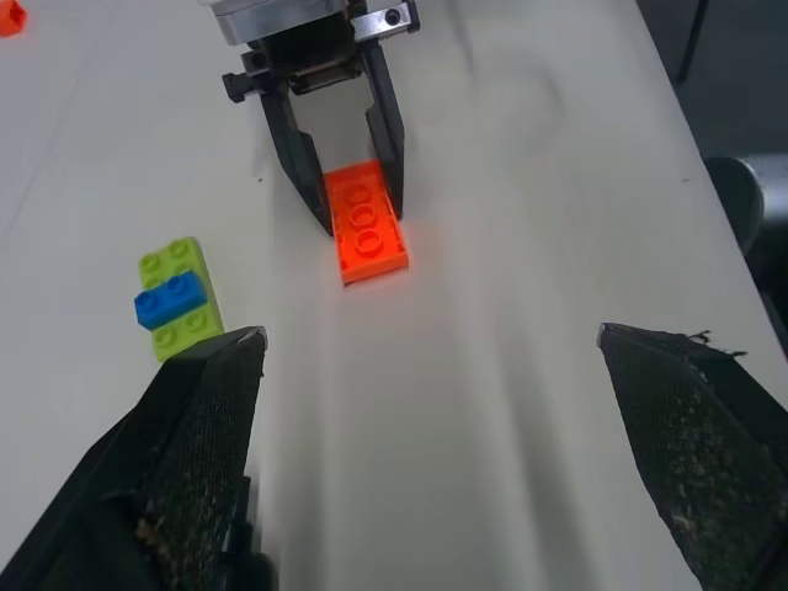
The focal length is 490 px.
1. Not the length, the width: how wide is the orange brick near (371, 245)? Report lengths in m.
approx. 0.029 m
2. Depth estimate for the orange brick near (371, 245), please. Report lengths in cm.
approx. 22.4 cm
